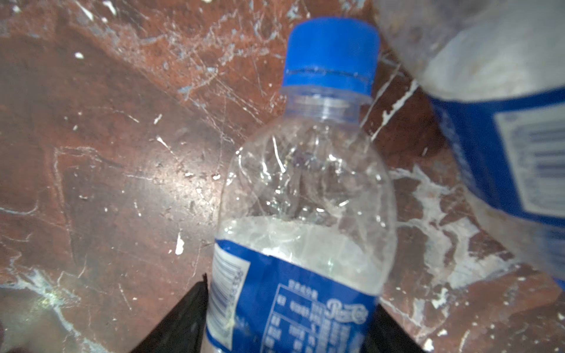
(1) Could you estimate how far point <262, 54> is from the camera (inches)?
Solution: 3.4
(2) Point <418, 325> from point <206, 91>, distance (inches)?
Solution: 6.5
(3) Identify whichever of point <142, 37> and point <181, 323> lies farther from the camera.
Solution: point <142, 37>
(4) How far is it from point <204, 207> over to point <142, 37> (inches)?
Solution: 3.1
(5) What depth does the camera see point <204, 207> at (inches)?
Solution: 4.1
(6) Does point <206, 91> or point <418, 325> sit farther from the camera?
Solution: point <418, 325>
